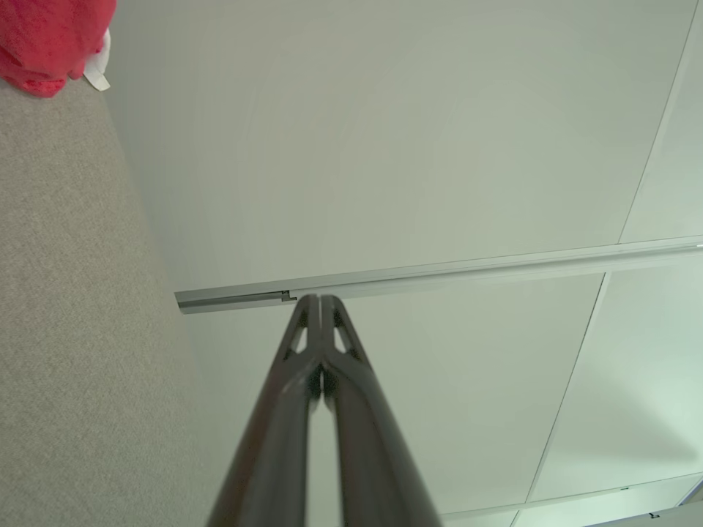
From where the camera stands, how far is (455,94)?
0.542m

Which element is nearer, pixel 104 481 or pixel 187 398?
pixel 104 481

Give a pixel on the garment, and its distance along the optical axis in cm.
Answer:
[28, 39], 14.2 cm

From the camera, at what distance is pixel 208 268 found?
2.098ft

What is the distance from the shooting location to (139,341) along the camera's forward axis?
30.7cm

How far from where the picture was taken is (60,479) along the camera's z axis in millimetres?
195

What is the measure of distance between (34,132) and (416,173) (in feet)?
1.635

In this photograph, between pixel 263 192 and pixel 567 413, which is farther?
pixel 567 413

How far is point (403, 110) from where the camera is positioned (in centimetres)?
54.3

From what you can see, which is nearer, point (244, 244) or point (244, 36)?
point (244, 36)

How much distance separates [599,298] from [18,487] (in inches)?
36.11

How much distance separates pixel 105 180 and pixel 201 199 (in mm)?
299

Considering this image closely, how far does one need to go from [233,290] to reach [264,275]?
0.072m

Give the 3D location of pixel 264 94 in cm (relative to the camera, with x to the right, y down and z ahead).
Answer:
(-12.5, -24.3, 50.4)

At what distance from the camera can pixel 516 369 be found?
85.6 centimetres

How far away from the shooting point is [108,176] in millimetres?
286

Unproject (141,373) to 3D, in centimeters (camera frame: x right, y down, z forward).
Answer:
(-18.3, 9.7, 30.3)

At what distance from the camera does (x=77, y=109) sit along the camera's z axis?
24.9 cm
